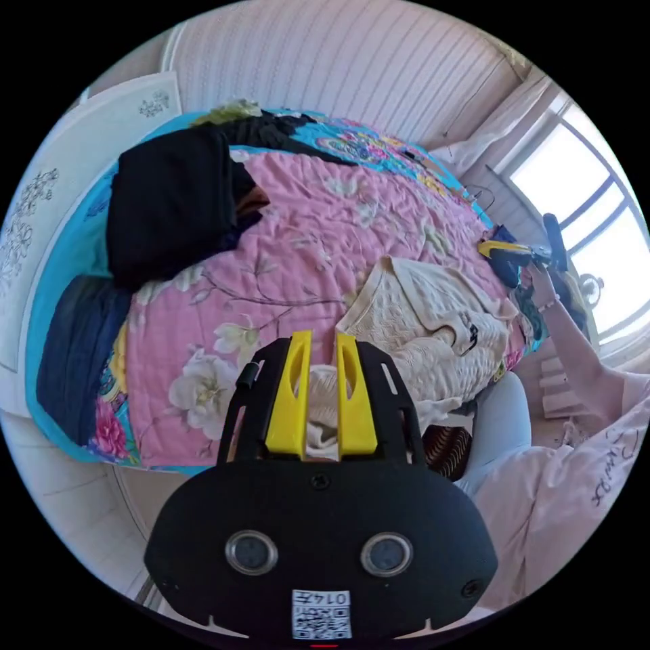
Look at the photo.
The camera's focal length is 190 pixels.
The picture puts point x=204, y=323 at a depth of 258 millimeters.
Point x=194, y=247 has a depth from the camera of 243 millimeters.
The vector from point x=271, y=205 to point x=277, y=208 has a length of 17 millimeters.
